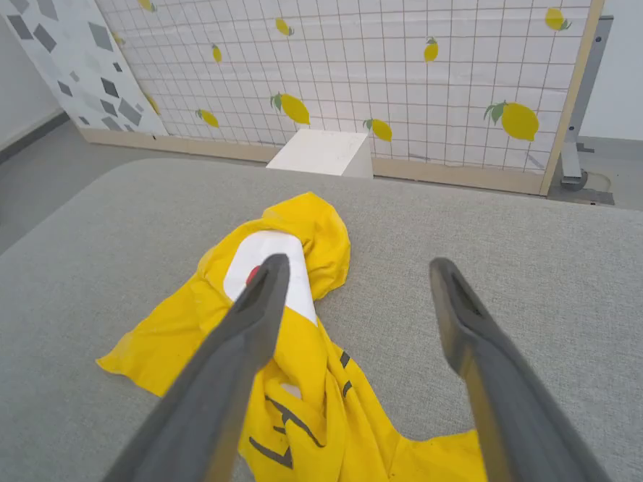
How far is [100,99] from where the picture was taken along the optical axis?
4.370 feet

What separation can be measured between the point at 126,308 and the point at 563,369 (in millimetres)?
393

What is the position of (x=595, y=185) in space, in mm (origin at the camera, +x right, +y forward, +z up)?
(684, 833, 138)

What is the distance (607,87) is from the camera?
30.36 inches

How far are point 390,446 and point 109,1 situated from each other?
127.6cm

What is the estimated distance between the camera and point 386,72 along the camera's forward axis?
0.81 meters

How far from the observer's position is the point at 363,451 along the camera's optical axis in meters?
0.22

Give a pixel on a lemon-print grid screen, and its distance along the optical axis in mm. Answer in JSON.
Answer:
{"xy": [376, 69], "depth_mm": 814}

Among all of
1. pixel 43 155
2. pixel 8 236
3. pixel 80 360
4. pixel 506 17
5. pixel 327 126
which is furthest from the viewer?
pixel 43 155

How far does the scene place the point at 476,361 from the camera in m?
0.07

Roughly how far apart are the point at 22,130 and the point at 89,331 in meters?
1.86

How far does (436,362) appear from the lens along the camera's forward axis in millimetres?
268

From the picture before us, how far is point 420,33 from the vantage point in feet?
2.36

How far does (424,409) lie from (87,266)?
407 mm

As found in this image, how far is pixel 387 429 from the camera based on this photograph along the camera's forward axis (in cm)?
24.1

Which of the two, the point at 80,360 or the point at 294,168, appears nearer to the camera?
the point at 80,360

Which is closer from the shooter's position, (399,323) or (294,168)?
(399,323)

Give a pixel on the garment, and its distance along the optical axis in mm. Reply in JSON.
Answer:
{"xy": [304, 350], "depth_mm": 255}

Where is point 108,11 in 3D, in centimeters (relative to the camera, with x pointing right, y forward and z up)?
(-60.7, 102.0, 65.5)
